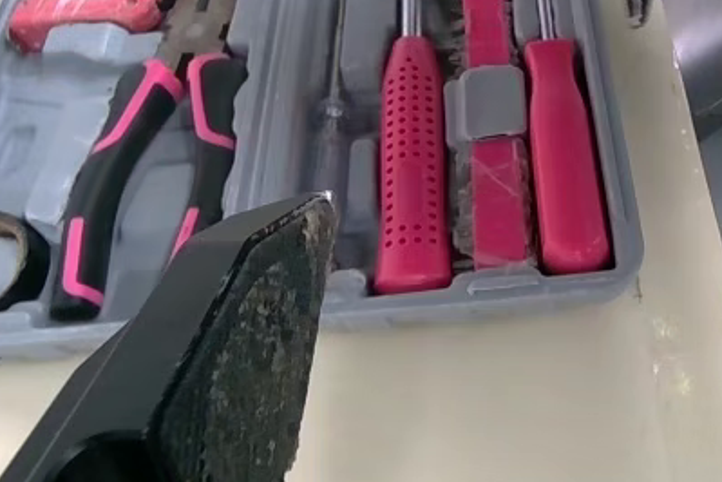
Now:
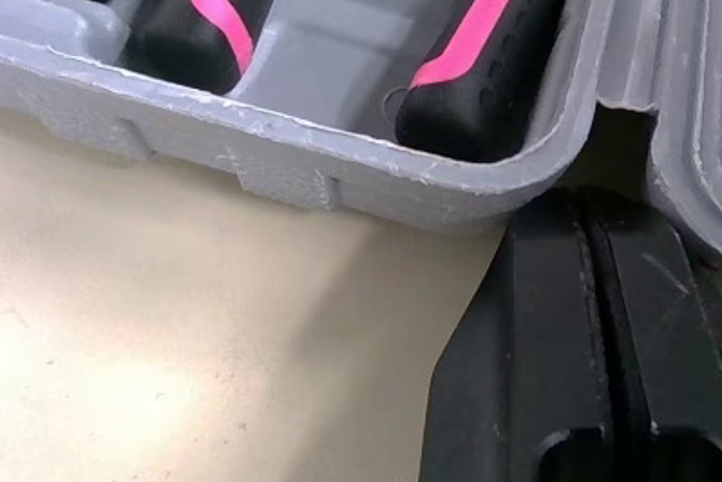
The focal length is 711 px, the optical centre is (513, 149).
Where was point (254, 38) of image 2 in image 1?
[101, 289]
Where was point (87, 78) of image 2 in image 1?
[35, 339]
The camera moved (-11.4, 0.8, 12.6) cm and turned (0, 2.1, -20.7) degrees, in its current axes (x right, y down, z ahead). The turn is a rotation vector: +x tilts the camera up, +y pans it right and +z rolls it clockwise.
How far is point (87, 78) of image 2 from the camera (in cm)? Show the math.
Match in image 1: (35, 339)
Lens distortion: too large to triangulate
Estimated depth ≈ 7.5 cm
